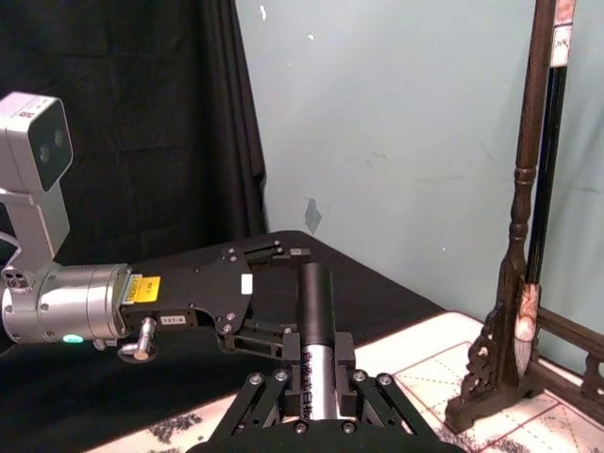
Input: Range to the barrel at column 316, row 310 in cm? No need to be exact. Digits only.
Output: 16
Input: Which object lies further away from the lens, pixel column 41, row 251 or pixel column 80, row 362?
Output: pixel column 80, row 362
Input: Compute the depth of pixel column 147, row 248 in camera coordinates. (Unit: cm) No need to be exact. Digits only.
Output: 89
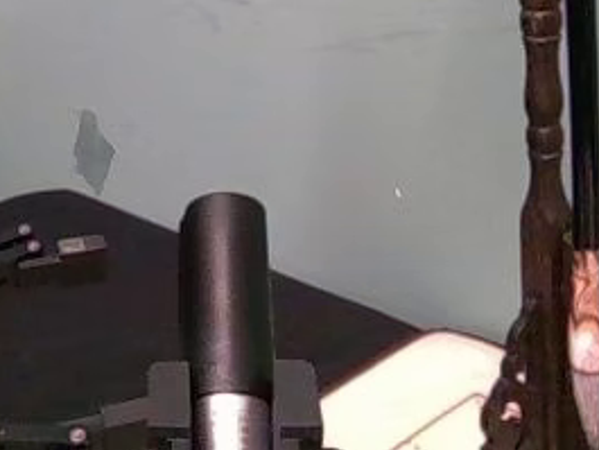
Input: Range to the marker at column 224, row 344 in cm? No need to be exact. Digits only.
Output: 16
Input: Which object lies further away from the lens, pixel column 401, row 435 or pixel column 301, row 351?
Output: pixel column 301, row 351
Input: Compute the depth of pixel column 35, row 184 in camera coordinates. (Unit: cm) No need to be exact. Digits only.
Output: 87
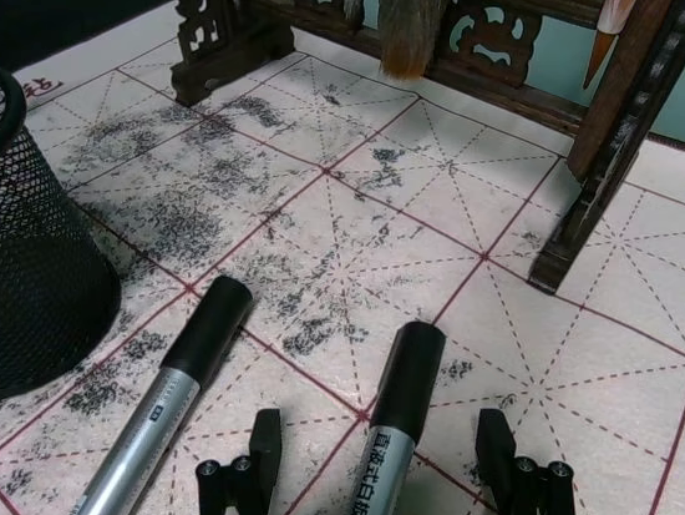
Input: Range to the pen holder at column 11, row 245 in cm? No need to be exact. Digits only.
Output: 16
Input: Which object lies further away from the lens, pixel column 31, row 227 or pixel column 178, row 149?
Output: pixel column 178, row 149
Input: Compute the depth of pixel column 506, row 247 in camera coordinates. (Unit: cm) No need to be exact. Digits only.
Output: 24
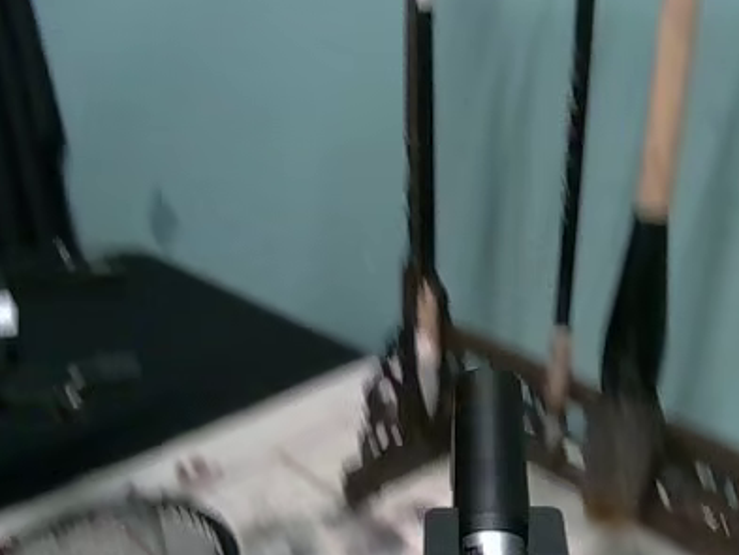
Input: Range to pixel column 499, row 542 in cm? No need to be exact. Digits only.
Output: 15
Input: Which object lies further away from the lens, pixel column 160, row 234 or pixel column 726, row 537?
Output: pixel column 160, row 234
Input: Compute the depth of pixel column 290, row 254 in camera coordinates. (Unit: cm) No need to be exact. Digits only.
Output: 68
